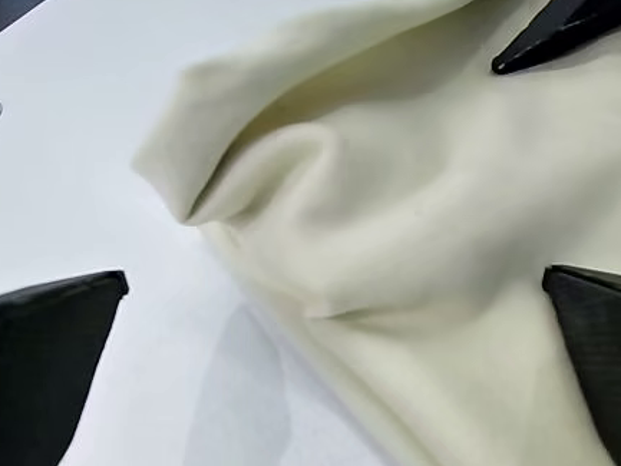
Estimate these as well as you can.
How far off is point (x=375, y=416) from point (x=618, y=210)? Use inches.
2.9 inches
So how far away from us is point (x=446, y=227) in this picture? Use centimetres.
9.2 centimetres
